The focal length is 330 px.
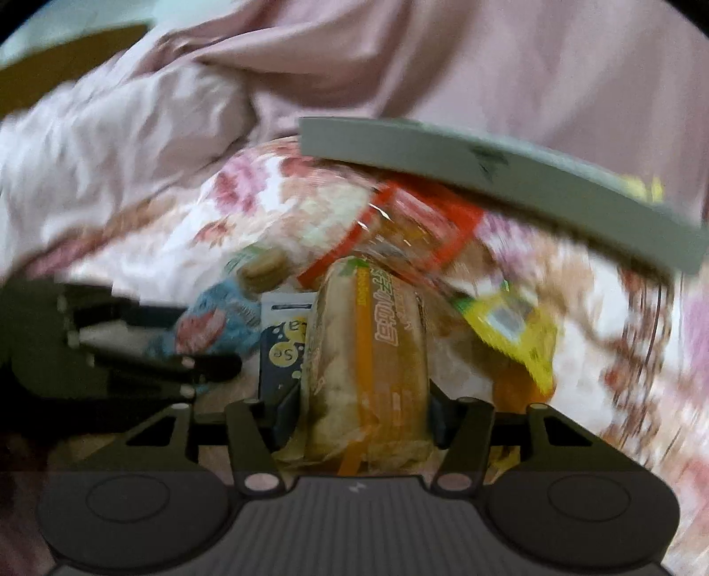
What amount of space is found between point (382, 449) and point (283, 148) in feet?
1.134

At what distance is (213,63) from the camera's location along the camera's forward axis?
1.071 ft

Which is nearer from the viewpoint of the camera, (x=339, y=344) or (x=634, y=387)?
(x=339, y=344)

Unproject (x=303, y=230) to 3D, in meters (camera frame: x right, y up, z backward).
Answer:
(-0.045, 0.063, -0.262)

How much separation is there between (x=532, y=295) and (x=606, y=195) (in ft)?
0.294

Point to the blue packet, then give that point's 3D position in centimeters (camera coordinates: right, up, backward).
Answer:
(213, 319), at (-9.7, -0.8, -20.5)

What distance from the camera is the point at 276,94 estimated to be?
403 mm

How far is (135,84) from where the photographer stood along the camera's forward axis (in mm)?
275

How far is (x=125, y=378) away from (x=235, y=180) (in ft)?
0.995

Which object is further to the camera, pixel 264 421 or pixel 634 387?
pixel 634 387

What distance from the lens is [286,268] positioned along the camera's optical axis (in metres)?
0.252

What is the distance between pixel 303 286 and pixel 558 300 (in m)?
0.185

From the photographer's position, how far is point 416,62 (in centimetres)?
40.1

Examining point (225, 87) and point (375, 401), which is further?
point (225, 87)

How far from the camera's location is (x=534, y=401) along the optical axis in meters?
0.147

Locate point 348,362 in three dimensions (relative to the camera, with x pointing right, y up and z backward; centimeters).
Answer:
(-0.4, -1.9, -11.4)

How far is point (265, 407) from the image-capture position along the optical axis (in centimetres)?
9.6

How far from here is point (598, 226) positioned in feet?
0.509

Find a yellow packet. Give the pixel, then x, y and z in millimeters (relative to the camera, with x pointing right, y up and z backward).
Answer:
(519, 328), at (75, -10, -141)
